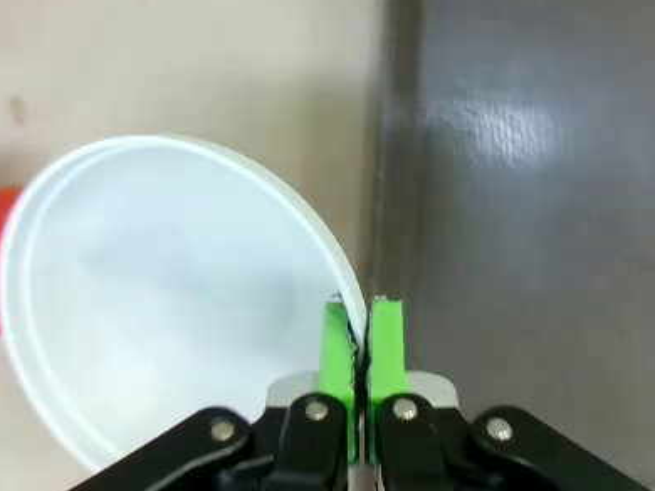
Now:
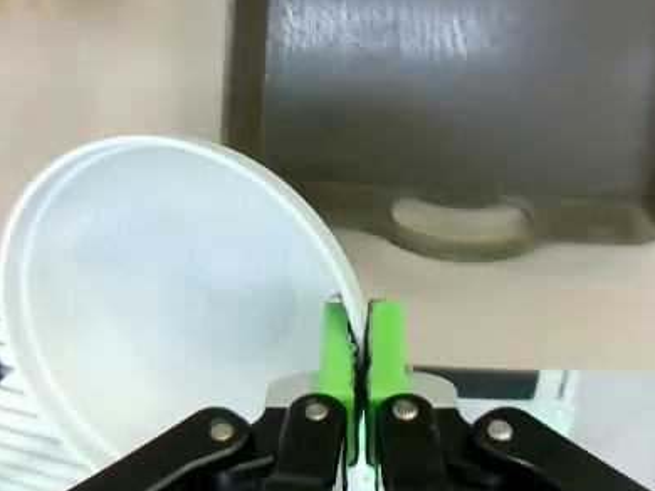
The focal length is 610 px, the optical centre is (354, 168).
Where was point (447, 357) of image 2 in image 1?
out of view
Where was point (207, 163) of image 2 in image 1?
moved
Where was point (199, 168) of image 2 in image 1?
moved
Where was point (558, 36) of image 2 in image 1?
out of view
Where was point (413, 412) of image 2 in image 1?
on the gripper
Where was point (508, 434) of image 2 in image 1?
on the gripper
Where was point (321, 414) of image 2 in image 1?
on the gripper
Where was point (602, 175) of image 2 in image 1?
out of view
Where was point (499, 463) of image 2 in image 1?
on the gripper
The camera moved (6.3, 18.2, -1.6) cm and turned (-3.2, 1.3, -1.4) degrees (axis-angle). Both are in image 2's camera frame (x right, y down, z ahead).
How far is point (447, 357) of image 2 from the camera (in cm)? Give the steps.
In image 1: out of view, so can't triangulate
Estimated depth ~ 39.7 cm
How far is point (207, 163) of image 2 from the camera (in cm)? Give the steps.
In image 1: it moved, so can't triangulate
Estimated depth ~ 16.3 cm
